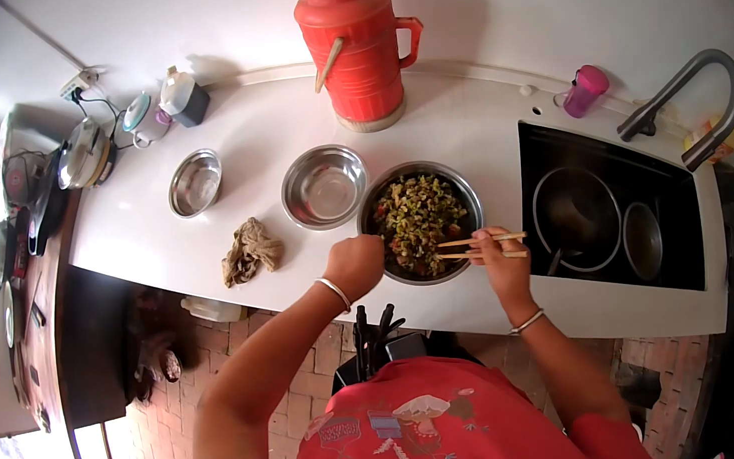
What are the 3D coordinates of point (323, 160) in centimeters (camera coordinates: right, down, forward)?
(-8.5, -13.4, 58.0)

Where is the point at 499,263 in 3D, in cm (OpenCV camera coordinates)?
(17.8, 4.4, 38.5)

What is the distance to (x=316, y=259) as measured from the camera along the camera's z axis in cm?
58.8

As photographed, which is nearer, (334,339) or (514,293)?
(514,293)

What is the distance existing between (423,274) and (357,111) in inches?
13.43

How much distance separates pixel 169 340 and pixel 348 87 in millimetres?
1610

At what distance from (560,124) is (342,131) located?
0.52 metres

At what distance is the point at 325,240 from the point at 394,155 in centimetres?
22.0

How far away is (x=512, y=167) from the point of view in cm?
58.6

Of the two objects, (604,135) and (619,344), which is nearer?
(604,135)

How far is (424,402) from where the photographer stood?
11.27 inches

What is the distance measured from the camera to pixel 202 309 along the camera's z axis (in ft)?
3.71

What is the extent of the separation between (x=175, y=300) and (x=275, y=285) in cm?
121.2

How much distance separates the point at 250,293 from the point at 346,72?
1.735 feet

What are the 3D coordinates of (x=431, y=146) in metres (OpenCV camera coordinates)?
(0.132, -0.176, 0.621)

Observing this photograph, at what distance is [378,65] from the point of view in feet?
1.53

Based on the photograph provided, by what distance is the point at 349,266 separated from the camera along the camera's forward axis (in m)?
0.39

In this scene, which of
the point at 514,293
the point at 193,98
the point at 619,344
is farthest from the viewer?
the point at 619,344

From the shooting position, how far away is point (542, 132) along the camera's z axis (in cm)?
63.4

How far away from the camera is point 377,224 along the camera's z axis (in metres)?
0.57

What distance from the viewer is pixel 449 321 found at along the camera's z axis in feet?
1.77

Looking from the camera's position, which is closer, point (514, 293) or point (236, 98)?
point (514, 293)

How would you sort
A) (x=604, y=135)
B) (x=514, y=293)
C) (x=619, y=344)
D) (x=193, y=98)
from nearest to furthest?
1. (x=514, y=293)
2. (x=604, y=135)
3. (x=193, y=98)
4. (x=619, y=344)
